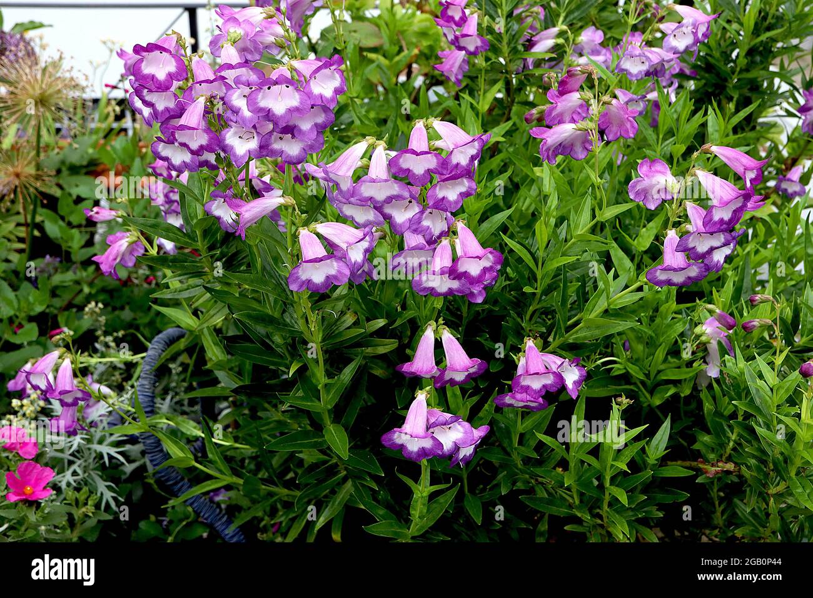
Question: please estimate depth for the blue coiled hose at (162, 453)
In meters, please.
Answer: 1.109 meters.

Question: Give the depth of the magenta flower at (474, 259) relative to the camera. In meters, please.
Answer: 0.858 meters.

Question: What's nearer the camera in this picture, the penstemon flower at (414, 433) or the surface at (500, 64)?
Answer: The penstemon flower at (414, 433).

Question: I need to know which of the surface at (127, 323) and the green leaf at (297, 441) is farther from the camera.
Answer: The surface at (127, 323).

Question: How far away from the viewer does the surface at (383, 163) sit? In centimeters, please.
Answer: 85.3 centimeters.

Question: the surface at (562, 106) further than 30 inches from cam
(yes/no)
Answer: Yes.

